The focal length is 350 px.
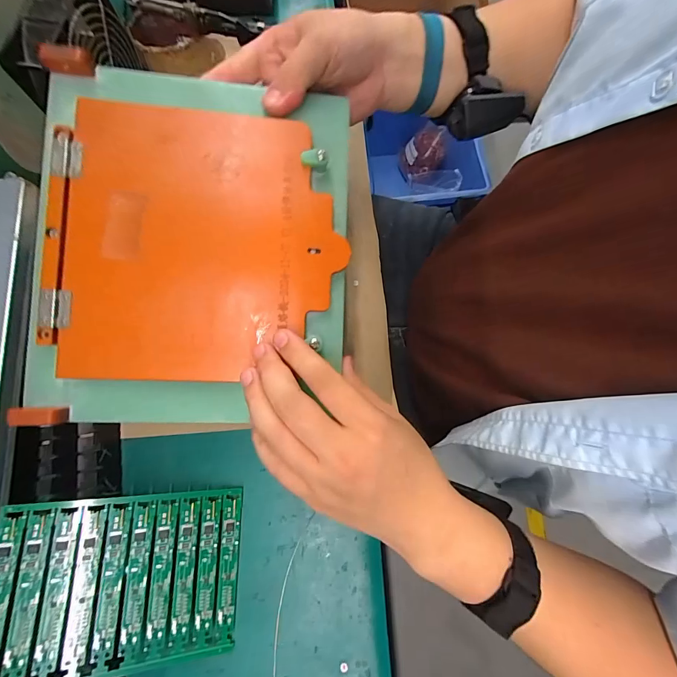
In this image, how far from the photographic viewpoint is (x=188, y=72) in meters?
0.42

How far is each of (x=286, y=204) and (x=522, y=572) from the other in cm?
30.5

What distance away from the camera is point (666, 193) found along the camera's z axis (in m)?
0.17

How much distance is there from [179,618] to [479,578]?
0.751ft

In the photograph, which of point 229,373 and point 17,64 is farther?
point 17,64

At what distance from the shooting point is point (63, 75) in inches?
10.29

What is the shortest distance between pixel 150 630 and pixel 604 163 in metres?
0.44

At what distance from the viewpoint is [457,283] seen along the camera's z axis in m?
0.34

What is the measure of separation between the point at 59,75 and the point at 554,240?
0.37 metres

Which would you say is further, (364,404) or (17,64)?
(17,64)

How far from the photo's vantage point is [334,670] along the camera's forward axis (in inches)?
11.22

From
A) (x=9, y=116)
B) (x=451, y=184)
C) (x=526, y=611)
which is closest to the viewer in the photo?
(x=526, y=611)

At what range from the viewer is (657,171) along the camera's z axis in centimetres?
17.3

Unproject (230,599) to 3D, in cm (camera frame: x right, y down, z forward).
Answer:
(-8.8, 21.3, 29.4)

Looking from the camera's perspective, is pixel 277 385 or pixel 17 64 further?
pixel 17 64

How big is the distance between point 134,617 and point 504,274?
386 millimetres

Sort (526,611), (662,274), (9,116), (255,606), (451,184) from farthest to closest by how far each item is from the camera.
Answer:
(451,184)
(9,116)
(255,606)
(526,611)
(662,274)

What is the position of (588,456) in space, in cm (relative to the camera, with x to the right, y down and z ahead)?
(14.3, 6.7, 19.9)

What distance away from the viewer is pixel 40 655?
249mm

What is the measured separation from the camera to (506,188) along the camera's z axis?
29.6 centimetres

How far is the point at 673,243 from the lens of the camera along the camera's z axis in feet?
0.54

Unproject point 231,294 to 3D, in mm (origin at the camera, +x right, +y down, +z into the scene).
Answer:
(-77, -32, 257)

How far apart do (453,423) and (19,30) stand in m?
0.53
